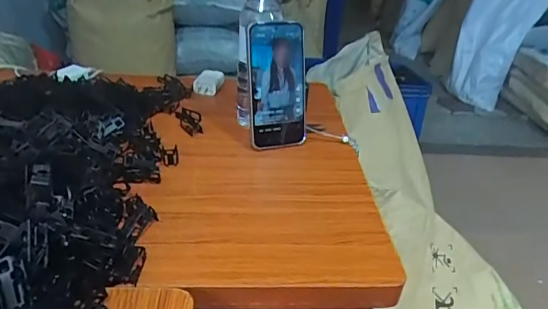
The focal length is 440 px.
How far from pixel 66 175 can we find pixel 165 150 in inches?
6.10

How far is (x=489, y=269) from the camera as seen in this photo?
0.809 m

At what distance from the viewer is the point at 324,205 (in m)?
0.506

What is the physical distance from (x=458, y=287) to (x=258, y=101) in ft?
1.632

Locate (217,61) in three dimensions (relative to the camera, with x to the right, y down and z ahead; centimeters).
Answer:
(-26.0, -42.6, 199.1)

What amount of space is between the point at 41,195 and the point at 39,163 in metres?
0.047

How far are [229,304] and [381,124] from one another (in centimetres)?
83.6

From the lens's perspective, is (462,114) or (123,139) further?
(462,114)

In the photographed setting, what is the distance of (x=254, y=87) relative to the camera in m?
0.581

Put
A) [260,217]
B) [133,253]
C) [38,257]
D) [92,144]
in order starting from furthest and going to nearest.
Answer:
1. [92,144]
2. [260,217]
3. [133,253]
4. [38,257]

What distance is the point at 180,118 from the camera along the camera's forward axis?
0.658 m

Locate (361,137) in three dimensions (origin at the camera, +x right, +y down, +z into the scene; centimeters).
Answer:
(23.9, -4.7, 119.5)

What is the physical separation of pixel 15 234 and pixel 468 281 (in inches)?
28.18

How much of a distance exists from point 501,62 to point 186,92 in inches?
70.44

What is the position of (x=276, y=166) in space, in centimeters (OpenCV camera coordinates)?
(0.3, 1.6, 56.5)

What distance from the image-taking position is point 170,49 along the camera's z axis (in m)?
1.845

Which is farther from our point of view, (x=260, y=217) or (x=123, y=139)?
(x=123, y=139)

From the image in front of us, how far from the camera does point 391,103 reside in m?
1.058

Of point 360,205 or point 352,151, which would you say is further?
point 352,151

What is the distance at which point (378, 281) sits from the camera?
0.411m

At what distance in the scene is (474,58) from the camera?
208.8 centimetres

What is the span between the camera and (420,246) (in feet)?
2.436

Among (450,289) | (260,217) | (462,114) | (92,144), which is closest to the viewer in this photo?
(260,217)
